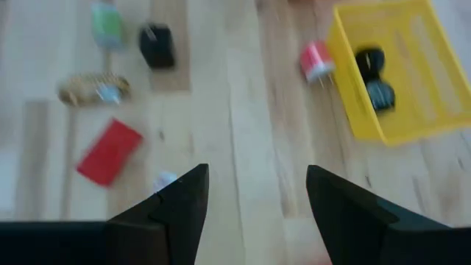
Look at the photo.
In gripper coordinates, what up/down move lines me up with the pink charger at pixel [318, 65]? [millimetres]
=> Shift 34 mm up.
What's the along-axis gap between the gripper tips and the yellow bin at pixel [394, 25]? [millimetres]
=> Approx. 220 mm.
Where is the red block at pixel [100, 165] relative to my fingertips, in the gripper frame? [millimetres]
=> In the gripper frame, the offset from the fingertips to the red block at pixel [100, 165] is 142 mm to the left, 54 mm down and 110 mm forward.
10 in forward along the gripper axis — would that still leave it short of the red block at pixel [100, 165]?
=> no
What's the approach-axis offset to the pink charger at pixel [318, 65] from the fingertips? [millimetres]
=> About 177 mm.
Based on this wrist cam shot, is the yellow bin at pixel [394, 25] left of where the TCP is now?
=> no
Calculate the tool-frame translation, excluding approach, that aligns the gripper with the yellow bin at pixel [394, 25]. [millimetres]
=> Shift 181 mm to the right and 78 mm up.
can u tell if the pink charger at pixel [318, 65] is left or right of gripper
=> That's right.
